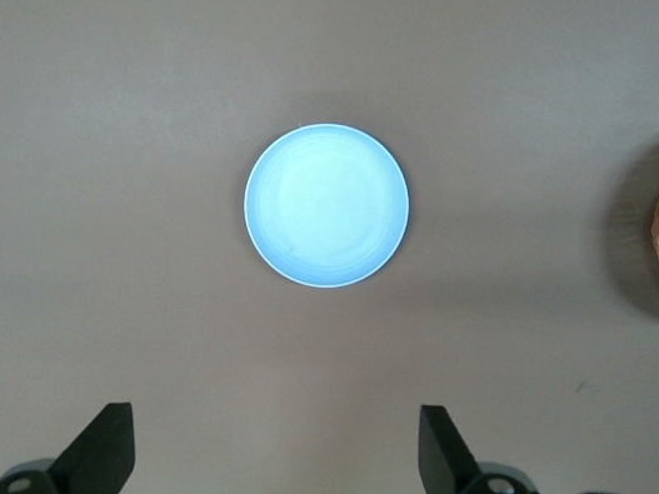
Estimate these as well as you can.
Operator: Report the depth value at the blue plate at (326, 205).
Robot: 61.0 cm
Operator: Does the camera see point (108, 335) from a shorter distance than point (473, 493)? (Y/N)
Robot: N
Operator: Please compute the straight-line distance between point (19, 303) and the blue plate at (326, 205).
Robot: 44.9 cm
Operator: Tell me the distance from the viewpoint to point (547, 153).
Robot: 59.8 cm
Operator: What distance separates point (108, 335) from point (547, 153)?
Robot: 62.1 cm
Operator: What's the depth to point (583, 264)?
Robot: 62.5 cm
